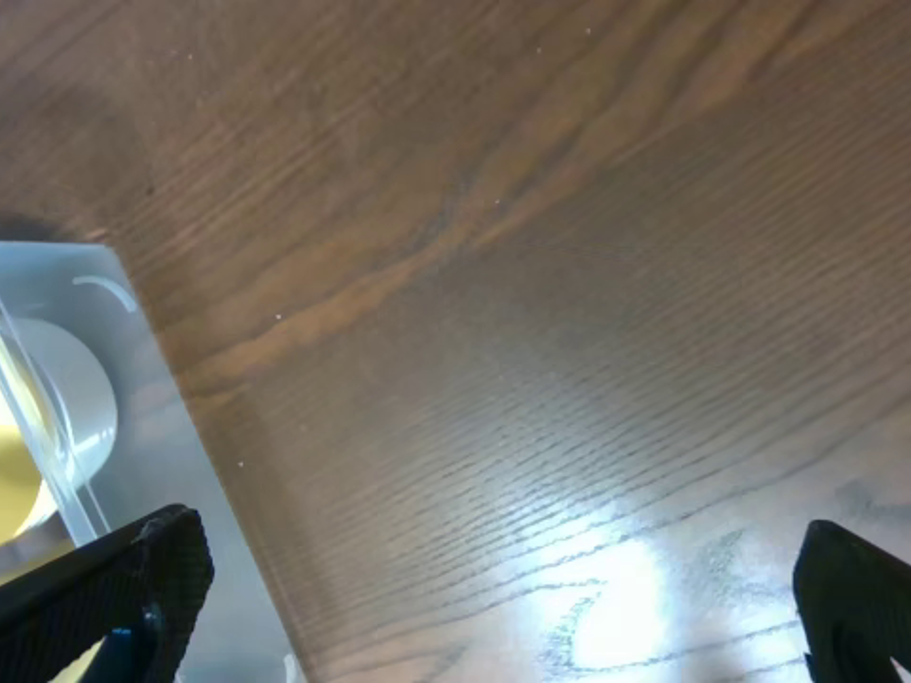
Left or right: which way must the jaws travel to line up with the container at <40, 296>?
left

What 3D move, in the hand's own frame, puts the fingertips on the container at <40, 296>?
20.4 cm left, 2.5 cm down, 18.4 cm forward

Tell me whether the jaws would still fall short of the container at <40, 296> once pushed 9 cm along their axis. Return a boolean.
true

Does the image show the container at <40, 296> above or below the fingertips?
above

